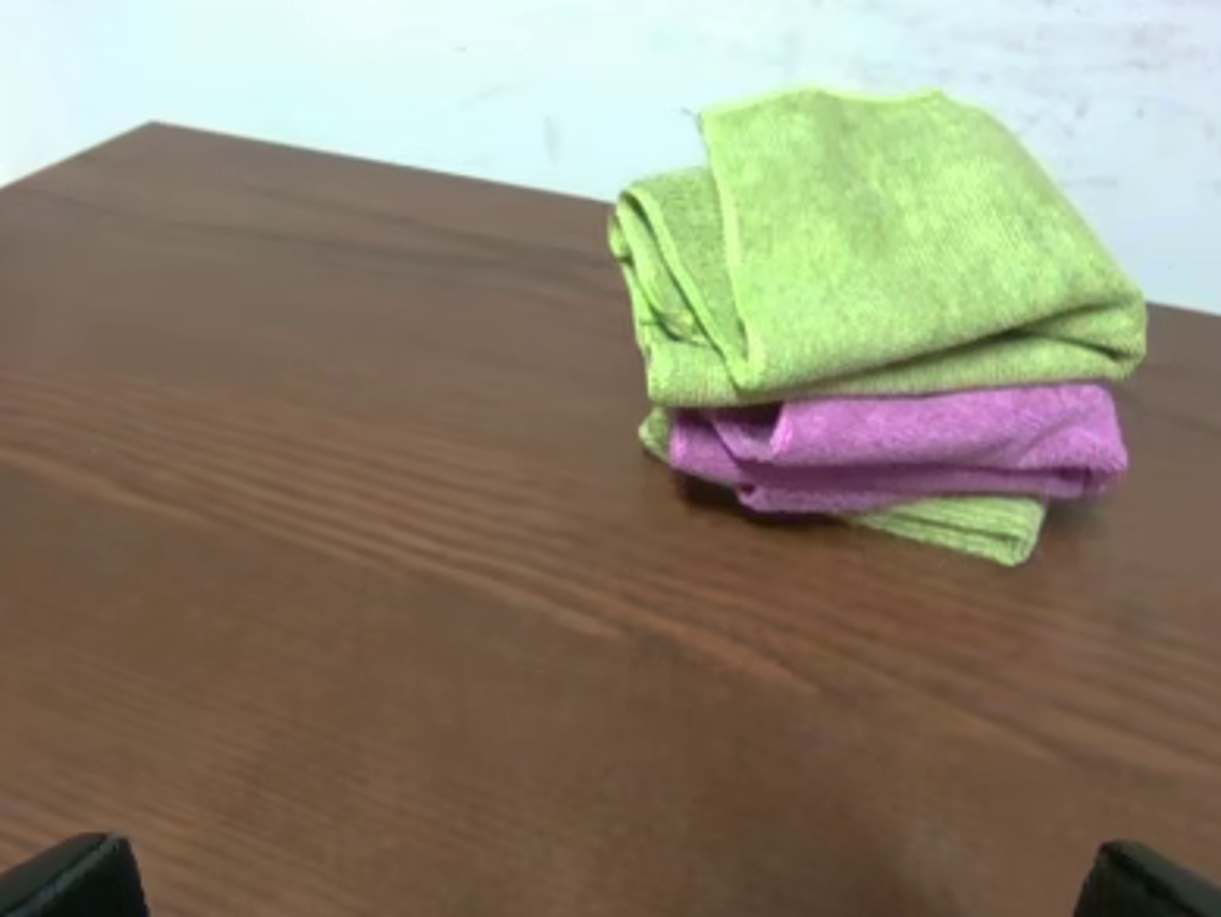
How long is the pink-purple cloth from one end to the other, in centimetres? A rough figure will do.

In real life, the pink-purple cloth is about 15 cm long.

